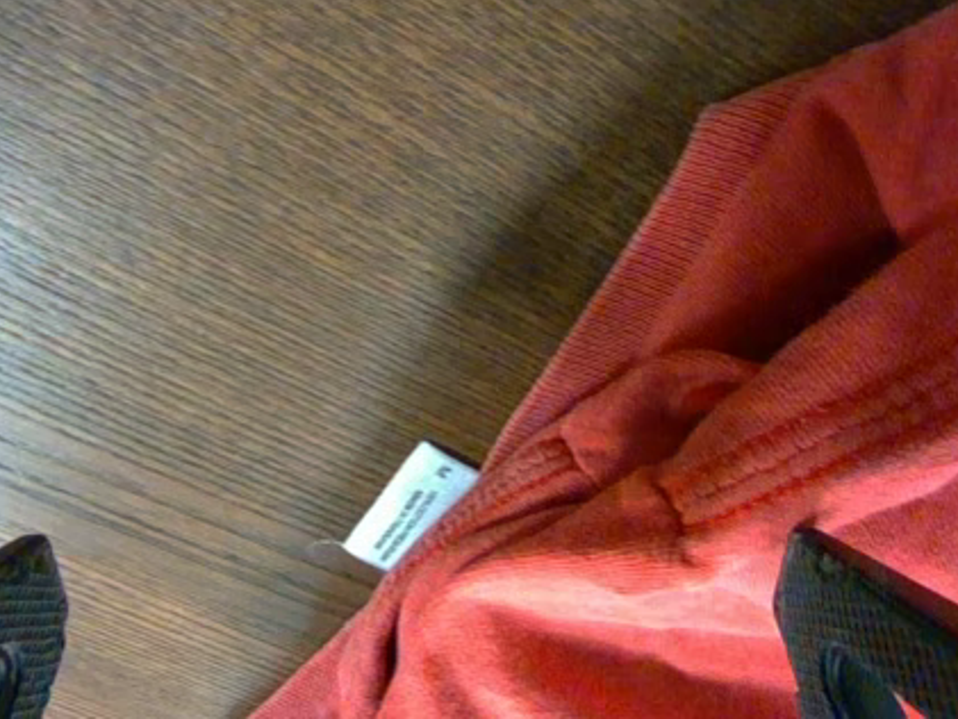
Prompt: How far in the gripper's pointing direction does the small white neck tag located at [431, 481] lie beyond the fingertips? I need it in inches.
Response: Still 2.0in.

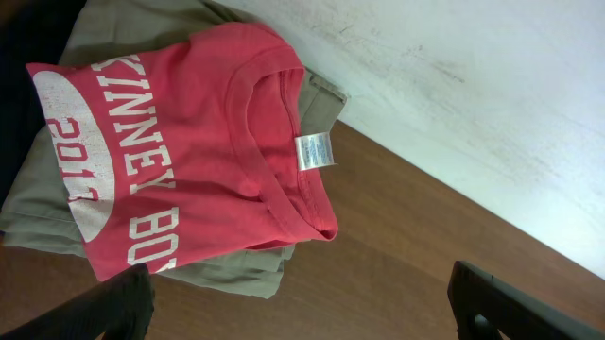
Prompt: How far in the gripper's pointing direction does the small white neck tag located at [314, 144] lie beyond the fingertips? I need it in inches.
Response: Still 8.6in.

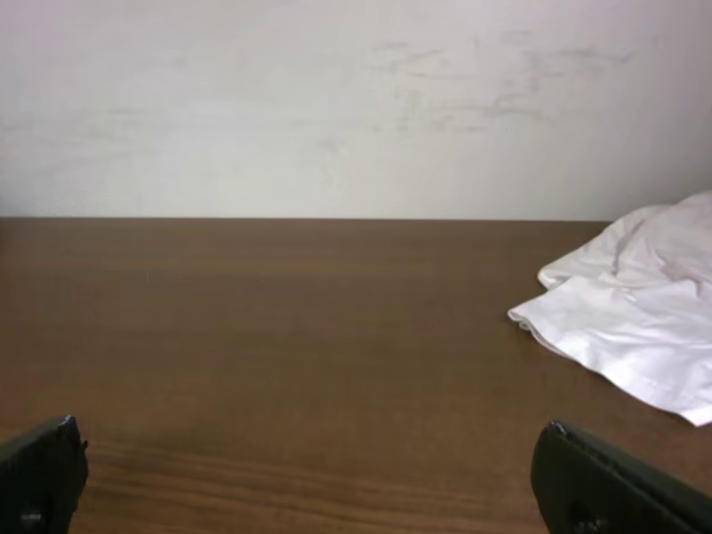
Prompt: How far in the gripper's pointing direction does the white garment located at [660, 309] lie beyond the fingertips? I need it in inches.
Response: Still 11.0in.

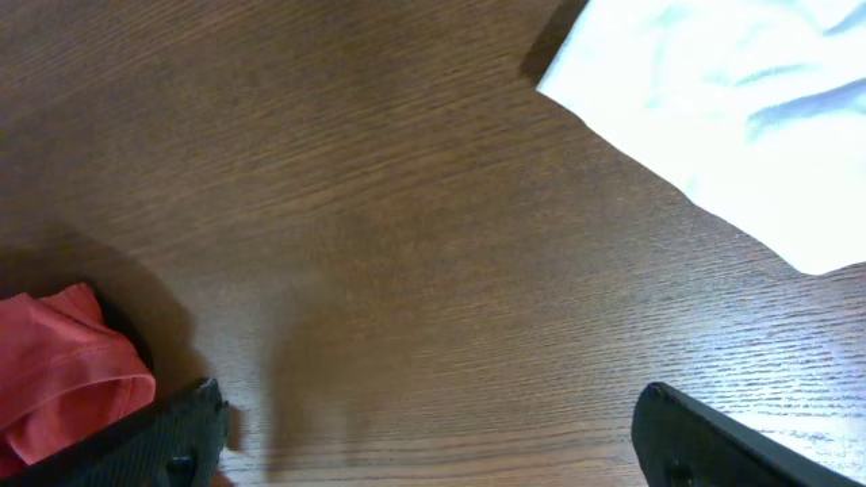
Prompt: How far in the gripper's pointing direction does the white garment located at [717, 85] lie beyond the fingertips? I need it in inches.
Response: Still 4.4in.

